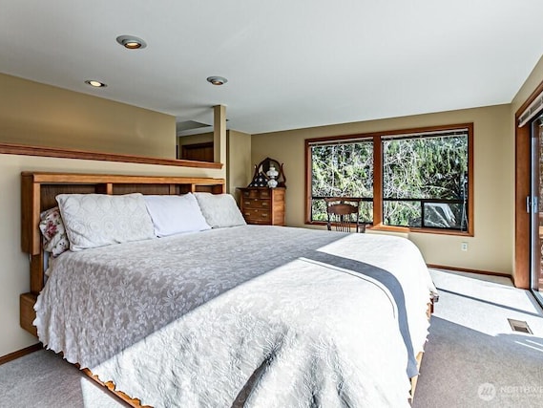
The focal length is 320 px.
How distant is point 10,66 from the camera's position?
9.33 feet

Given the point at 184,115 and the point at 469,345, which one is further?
the point at 184,115

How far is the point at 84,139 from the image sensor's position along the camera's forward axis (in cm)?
365

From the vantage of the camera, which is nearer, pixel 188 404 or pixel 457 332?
pixel 188 404

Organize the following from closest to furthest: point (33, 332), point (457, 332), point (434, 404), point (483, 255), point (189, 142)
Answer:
point (434, 404) < point (33, 332) < point (457, 332) < point (483, 255) < point (189, 142)

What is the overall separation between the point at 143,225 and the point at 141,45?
1.38 m

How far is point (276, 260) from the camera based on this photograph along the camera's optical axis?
189cm

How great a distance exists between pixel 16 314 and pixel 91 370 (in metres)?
0.99

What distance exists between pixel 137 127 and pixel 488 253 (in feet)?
16.3

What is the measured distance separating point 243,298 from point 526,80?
3700 mm

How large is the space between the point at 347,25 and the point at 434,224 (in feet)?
11.9

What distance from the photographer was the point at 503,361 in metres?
2.23

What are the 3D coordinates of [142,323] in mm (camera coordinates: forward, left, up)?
(1595, 639, -591)

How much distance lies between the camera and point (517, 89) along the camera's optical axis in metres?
3.62

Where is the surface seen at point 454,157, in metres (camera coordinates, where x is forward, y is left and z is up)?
(4.68, -2.62, 0.67)

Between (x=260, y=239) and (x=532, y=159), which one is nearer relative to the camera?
(x=260, y=239)

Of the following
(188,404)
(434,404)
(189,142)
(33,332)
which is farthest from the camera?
(189,142)

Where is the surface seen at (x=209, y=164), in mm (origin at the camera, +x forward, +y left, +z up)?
(3996, 769, 484)

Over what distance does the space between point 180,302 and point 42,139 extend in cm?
290

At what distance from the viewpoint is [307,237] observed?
2714mm

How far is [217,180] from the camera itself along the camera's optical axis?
158 inches

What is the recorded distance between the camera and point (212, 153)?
6185 mm

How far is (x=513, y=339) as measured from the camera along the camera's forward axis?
2.54m
